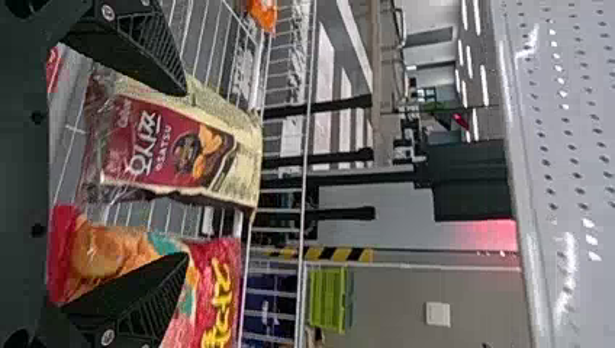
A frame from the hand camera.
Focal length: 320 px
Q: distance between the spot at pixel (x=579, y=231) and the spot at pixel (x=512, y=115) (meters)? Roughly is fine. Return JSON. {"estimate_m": 0.14}
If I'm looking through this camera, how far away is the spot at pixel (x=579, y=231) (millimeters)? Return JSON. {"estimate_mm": 308}
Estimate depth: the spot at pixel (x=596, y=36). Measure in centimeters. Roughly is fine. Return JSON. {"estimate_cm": 35}
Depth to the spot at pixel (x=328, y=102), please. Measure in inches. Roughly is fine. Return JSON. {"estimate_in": 70}
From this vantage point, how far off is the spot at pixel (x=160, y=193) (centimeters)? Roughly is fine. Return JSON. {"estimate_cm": 26}
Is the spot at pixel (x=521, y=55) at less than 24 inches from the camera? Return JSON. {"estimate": true}
